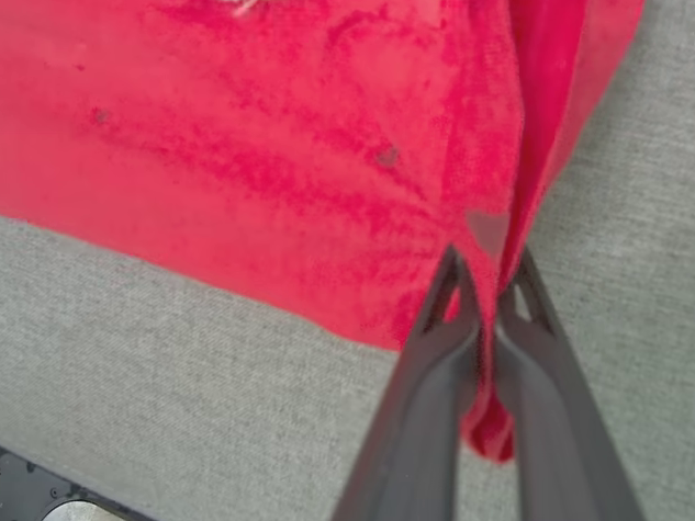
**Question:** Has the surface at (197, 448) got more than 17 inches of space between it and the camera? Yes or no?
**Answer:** No

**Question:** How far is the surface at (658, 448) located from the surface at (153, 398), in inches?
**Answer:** About 5.6 inches

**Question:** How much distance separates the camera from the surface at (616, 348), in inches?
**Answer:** About 4.8 inches

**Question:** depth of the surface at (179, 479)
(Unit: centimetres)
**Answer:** About 18.0 centimetres

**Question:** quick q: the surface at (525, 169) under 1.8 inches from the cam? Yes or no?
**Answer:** No

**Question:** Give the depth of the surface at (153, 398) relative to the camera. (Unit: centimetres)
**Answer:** About 18.0 centimetres

